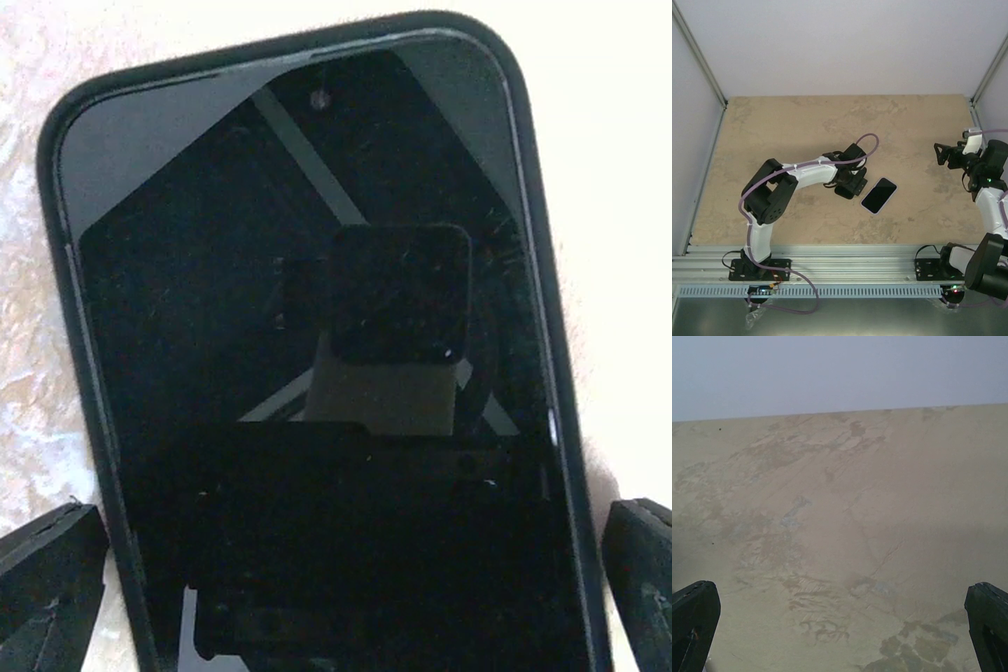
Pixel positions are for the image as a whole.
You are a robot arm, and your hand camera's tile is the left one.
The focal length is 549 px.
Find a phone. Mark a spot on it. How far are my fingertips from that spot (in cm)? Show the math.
Where the fingertips would meet: at (354, 531), depth: about 9.5 cm
Phone: at (316, 392), depth: about 8.9 cm
Ahead = object depth - fingertip depth = 8.9 - 9.5 = -0.6 cm
Right of the fingertips: about -0.6 cm
Down from the fingertips: about -2.5 cm
Total distance = sqrt(ahead^2 + right^2 + down^2) = sqrt((-0.6)^2 + (-0.6)^2 + (-2.5)^2) = 2.6 cm
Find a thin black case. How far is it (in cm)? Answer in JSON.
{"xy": [532, 210], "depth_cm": 8.5}
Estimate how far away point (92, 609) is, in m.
0.092
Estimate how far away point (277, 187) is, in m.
0.086
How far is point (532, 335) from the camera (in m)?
0.087
